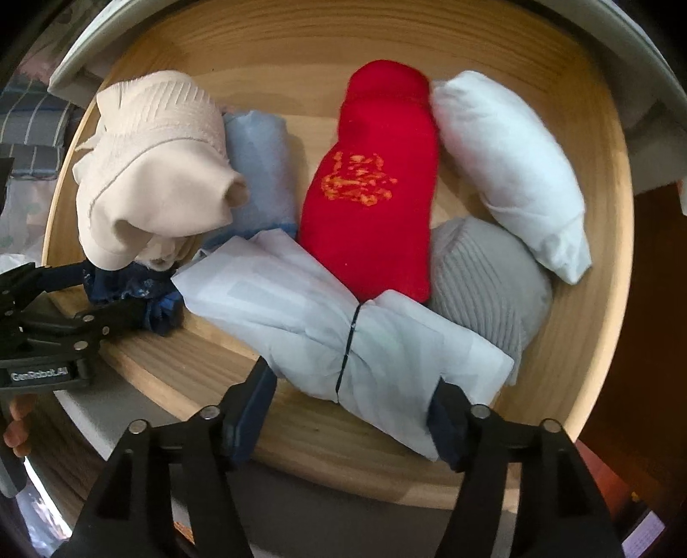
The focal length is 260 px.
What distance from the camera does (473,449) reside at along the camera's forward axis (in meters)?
0.061

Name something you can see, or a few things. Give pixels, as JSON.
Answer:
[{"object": "red roll", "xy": [369, 180]}]

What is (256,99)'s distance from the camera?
0.197 metres

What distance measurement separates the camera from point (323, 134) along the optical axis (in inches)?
7.50

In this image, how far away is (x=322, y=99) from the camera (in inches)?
7.41

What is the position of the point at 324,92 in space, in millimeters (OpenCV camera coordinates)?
(-15, -180, 187)

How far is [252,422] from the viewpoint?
0.258 ft

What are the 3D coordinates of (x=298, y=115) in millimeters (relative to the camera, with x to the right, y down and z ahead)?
(-38, -156, 193)

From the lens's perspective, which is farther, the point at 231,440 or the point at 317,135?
the point at 317,135

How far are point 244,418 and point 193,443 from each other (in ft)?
0.064

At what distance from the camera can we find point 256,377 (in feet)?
0.307

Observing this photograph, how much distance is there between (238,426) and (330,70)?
276mm

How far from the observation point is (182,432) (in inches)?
2.56

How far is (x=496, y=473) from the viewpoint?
48mm

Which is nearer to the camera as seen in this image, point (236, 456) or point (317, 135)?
point (236, 456)

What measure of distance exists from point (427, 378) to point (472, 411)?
23 millimetres

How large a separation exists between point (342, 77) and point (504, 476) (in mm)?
283
